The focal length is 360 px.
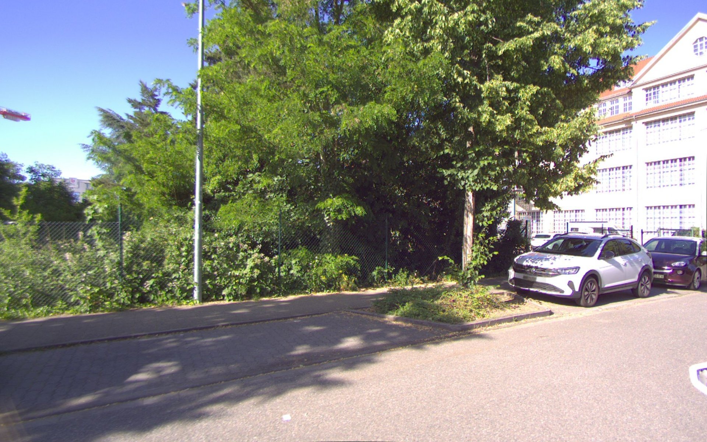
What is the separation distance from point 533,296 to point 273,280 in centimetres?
602

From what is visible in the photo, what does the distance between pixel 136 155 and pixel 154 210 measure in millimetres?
1845

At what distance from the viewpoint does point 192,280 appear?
7.13 meters

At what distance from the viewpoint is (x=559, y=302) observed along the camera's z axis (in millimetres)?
7849

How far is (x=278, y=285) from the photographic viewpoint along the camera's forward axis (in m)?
8.40

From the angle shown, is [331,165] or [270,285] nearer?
[270,285]

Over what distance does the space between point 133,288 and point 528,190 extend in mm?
8105

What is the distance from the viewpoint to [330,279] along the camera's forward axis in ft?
29.2

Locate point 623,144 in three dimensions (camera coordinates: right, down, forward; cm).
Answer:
(3510, -1007, 4769)

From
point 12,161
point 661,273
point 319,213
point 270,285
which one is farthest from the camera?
point 12,161

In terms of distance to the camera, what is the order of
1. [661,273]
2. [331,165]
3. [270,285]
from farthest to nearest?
[661,273], [331,165], [270,285]

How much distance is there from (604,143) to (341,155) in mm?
53755

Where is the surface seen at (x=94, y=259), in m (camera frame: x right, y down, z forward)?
(-5.63, 0.75, 7.78)

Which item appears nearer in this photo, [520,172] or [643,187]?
[520,172]

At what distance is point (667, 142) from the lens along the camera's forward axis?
4319 centimetres

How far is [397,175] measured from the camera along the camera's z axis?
34.7 feet

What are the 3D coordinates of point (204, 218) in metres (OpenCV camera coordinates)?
(-4.35, -0.15, 10.38)

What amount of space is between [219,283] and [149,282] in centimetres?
127

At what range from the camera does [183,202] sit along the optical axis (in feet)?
34.5

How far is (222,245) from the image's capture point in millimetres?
8550

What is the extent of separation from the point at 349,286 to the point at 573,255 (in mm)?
5079

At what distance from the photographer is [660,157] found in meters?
43.8

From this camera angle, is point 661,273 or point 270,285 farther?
point 661,273
